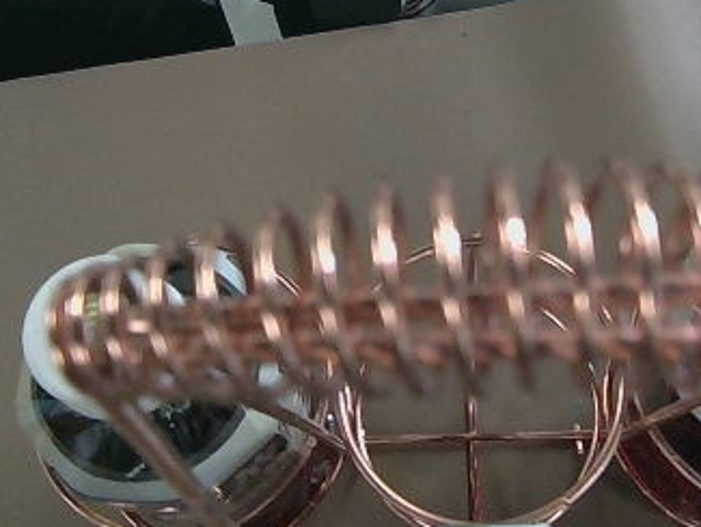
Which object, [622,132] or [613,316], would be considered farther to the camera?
[622,132]

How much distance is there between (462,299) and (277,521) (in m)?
0.26

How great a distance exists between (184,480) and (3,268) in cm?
33.2

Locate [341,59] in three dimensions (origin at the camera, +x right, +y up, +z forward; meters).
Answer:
(-0.004, 0.095, 0.467)

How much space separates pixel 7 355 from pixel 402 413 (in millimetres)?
165

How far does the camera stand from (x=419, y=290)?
0.09 m

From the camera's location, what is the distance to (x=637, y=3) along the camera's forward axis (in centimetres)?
45.8

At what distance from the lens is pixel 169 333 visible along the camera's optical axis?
0.09 metres

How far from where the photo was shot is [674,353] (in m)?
0.09

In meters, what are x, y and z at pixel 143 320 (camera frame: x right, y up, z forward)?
(-0.018, -0.005, 0.093)

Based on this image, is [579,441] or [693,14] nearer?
[579,441]

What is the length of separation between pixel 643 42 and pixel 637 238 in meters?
0.40

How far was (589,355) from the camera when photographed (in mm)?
87

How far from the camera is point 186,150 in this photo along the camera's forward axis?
45.9 cm

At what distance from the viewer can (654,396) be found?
34.0 cm

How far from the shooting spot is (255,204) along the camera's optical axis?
1.468 feet

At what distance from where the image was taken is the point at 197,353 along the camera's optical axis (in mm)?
94

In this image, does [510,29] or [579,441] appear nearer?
[579,441]

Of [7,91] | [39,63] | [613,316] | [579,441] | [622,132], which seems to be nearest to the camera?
[613,316]

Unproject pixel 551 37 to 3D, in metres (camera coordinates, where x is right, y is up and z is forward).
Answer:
(0.094, 0.106, 0.460)

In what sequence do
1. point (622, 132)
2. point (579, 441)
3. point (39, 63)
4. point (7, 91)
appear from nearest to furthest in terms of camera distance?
point (579, 441)
point (622, 132)
point (7, 91)
point (39, 63)

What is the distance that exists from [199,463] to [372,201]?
22.7cm

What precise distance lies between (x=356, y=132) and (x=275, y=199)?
0.05m
